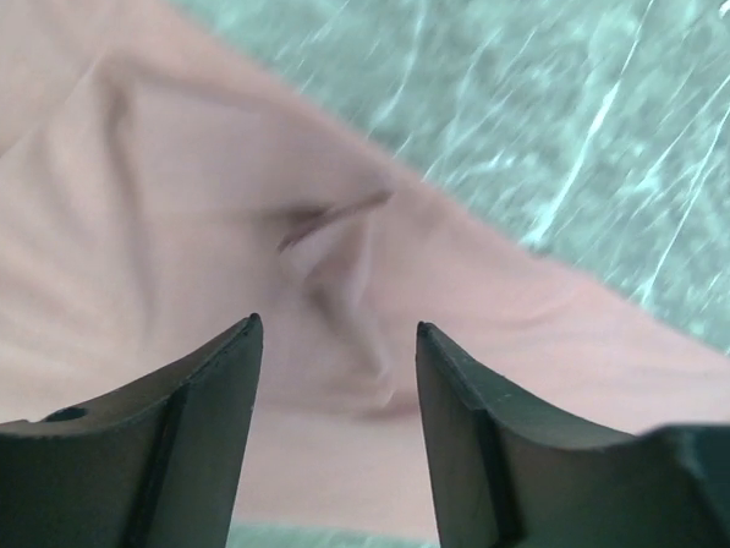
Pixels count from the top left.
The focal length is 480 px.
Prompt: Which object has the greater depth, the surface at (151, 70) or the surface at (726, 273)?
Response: the surface at (726, 273)

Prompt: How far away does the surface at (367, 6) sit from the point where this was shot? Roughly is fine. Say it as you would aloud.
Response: twenty-one centimetres

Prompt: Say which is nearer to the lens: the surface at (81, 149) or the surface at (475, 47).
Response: the surface at (81, 149)

